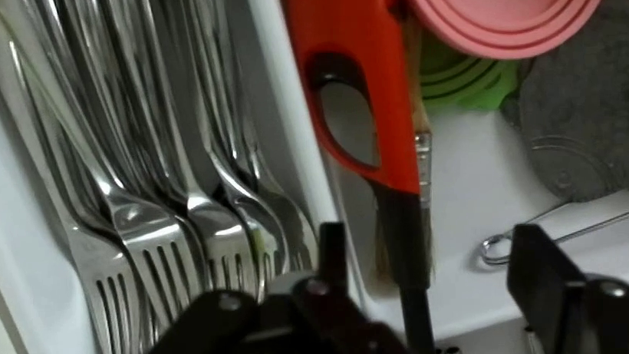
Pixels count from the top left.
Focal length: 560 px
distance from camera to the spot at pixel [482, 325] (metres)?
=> 0.220 m
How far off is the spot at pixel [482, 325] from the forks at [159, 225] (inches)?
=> 5.4 in
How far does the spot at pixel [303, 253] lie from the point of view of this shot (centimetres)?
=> 23.1 cm
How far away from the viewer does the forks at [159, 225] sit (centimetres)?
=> 23.1 cm
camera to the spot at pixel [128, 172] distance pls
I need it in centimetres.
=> 22.4 cm
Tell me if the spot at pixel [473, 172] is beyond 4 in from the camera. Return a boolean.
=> true
